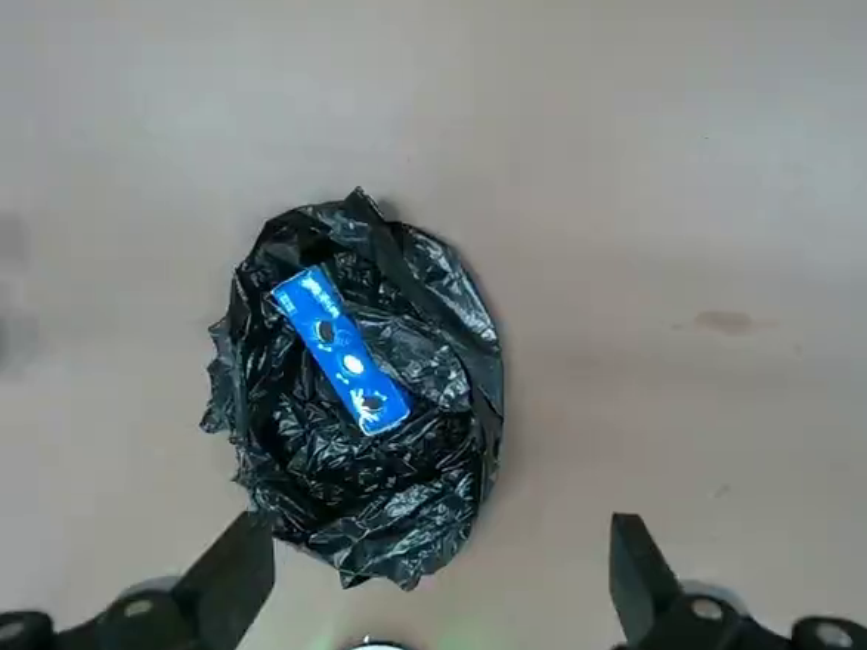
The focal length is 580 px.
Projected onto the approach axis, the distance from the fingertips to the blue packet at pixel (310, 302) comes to 0.400 m.
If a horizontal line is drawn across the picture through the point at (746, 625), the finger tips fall above it.
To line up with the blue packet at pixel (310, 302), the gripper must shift left.
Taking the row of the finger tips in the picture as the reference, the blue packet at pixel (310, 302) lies above it.
